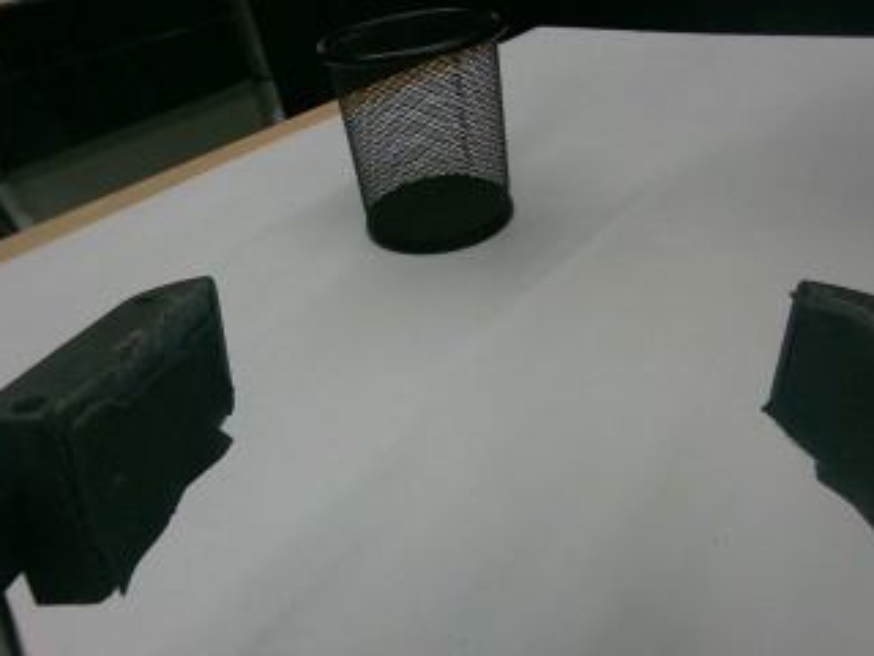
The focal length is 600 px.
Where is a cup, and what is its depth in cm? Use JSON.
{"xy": [413, 61], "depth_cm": 24.9}
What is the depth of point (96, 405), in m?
0.067
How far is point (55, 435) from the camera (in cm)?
6.2
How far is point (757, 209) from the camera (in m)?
0.303
